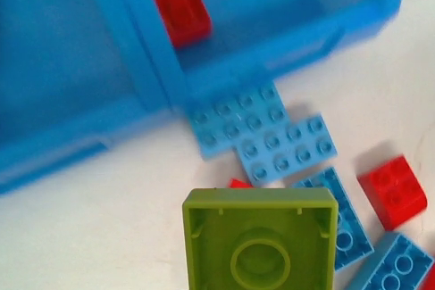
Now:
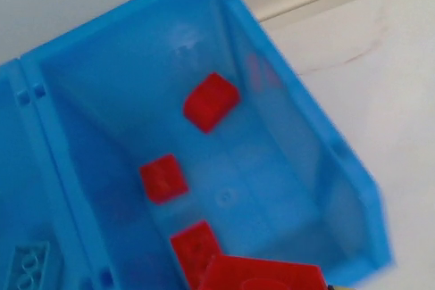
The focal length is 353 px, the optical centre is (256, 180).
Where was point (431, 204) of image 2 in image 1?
[420, 0]
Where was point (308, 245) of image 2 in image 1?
[299, 18]
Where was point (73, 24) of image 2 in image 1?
out of view
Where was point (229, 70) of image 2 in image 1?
out of view
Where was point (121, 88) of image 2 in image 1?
out of view
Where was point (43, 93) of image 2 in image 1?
out of view
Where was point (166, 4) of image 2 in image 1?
out of view
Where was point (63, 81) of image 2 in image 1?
out of view
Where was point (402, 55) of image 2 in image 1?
out of view
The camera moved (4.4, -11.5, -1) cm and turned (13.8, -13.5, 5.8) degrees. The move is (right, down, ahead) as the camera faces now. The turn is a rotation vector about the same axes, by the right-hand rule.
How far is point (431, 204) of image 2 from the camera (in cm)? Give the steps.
Same point in image 1: (420, 0)
Lens distortion: small
With the camera's turn undone = (420, 0) rotated by (-13.8, 13.5, -5.8) degrees = (495, 61)
Shift in y = 61 - 204 = -143 px
Pixels from centre = 61 - 180 = -119 px
Depth = (focal length * move down - pixels from centre * move ahead) / shift = (353 * (-11.5) - (-119) * (-1)) / (-143) = (-4059.5 - 119) / (-143) = -4178.5 / (-143) = 29.2 cm
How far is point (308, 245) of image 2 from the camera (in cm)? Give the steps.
Same point in image 1: (299, 18)
Lens distortion: small
With the camera's turn undone = (299, 18) rotated by (-13.8, 13.5, -5.8) degrees = (368, 100)
Shift in y = 100 - 245 = -145 px
Pixels from centre = 100 - 180 = -80 px
Depth = (focal length * move down - pixels from centre * move ahead) / shift = (353 * (-11.5) - (-80) * (-1)) / (-145) = (-4059.5 - 80) / (-145) = -4139.5 / (-145) = 28.5 cm
